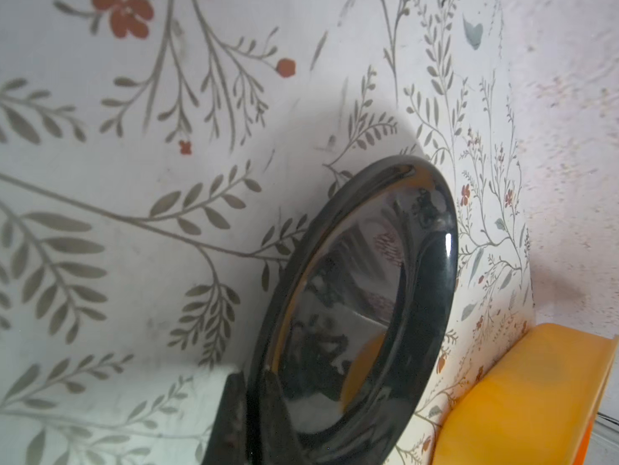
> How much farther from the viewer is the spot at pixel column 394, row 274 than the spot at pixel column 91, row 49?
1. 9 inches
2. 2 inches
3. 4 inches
3
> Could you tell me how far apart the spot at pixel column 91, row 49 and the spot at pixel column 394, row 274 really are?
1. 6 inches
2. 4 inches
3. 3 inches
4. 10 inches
1
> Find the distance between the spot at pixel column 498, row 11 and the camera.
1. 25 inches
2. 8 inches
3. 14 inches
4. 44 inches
2
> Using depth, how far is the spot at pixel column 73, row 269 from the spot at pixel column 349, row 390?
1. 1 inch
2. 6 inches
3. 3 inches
2
